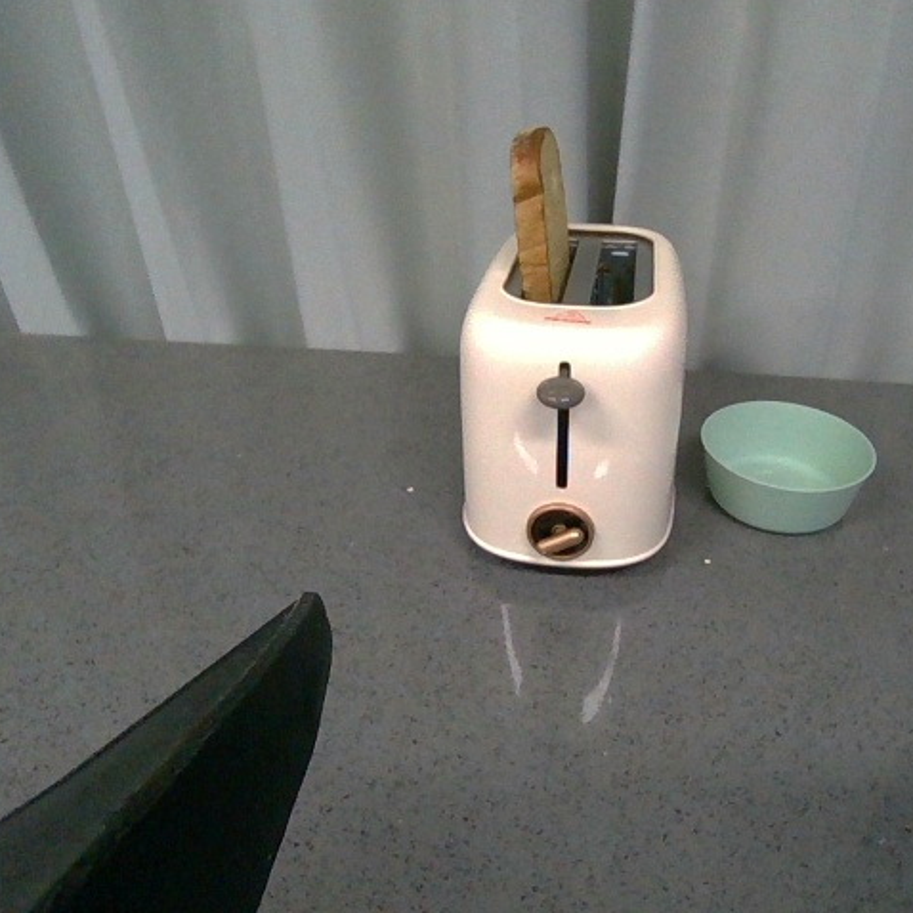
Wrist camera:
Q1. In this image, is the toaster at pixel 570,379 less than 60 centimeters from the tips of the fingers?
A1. yes

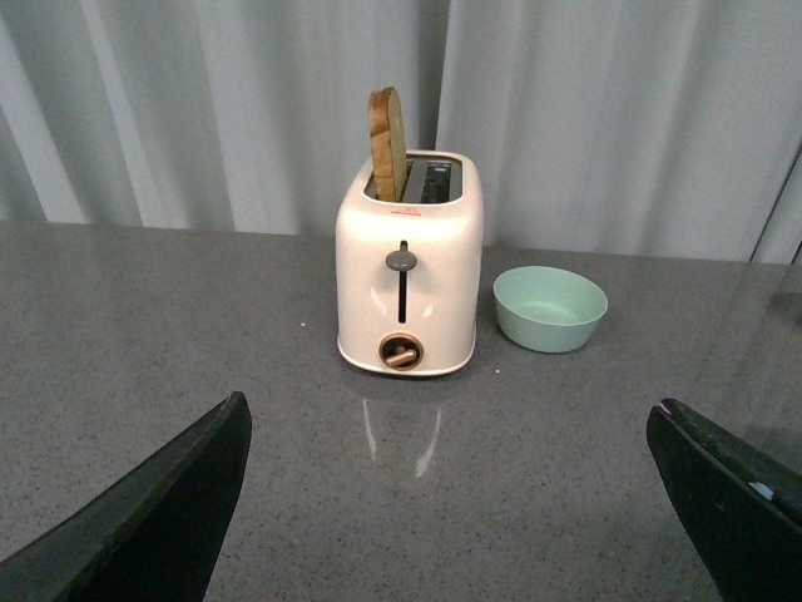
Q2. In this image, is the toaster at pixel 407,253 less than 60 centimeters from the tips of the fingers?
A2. yes

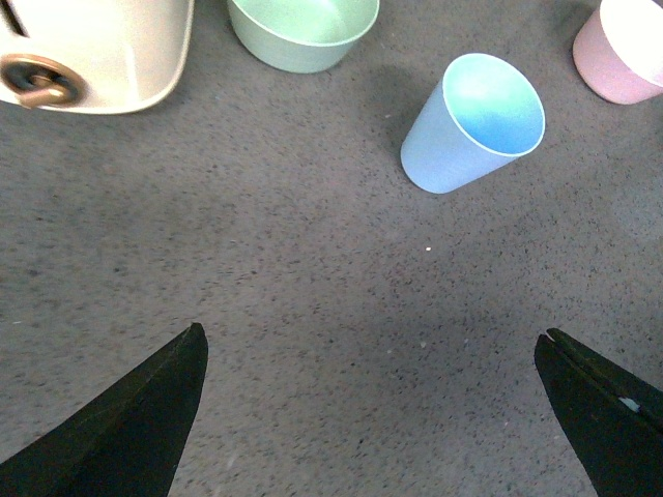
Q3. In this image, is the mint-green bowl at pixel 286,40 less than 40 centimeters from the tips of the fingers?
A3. yes

